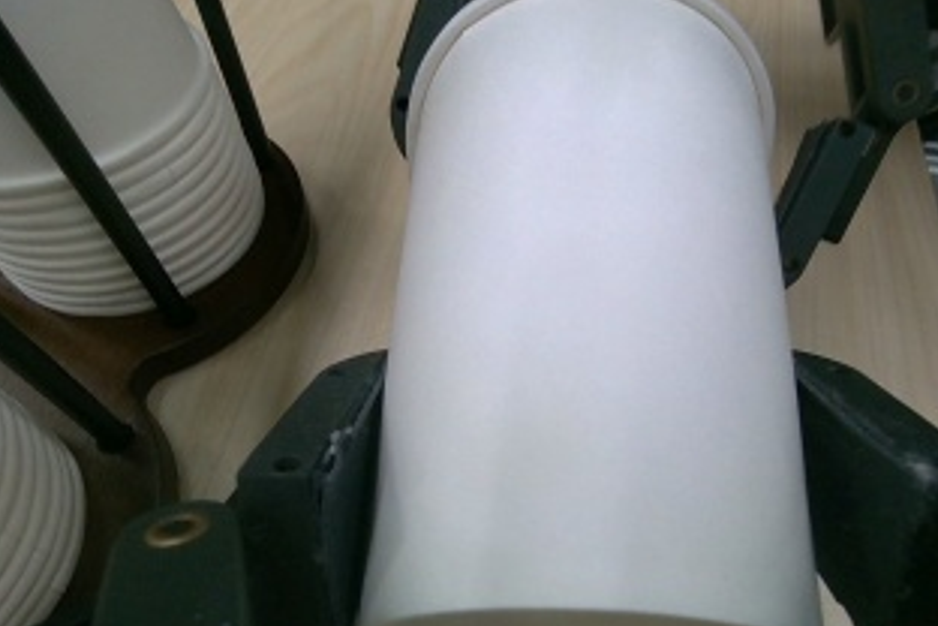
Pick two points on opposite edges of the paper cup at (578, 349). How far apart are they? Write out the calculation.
Actual size ≈ 4.9 cm
Endpoints: (392, 349), (789, 349)
Apparent size = 789 − 392 = 397 px
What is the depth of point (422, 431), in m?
0.07
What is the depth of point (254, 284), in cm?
19.3
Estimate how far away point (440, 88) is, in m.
0.10
